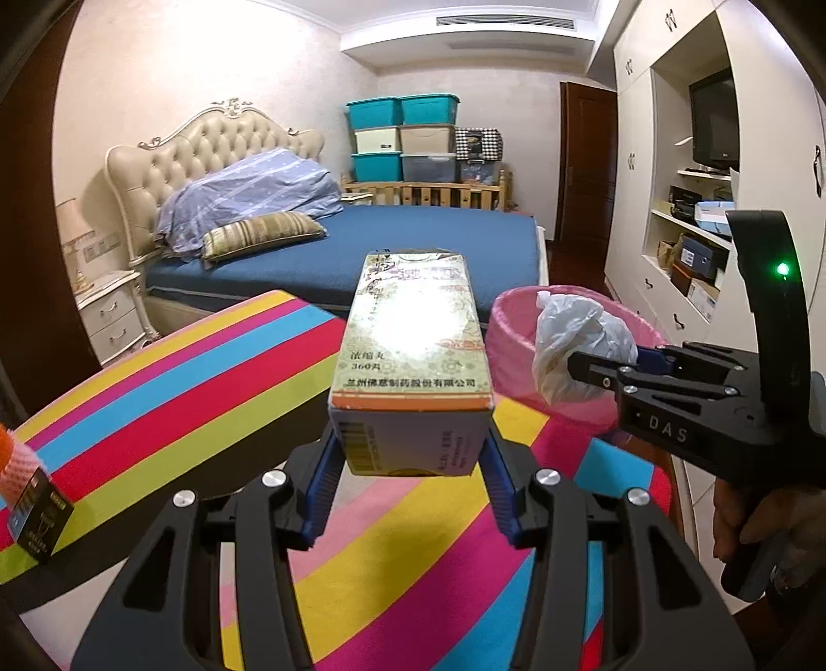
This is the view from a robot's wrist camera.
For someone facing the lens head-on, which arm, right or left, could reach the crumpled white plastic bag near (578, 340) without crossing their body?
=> left
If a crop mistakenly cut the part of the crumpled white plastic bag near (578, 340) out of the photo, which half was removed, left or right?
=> right
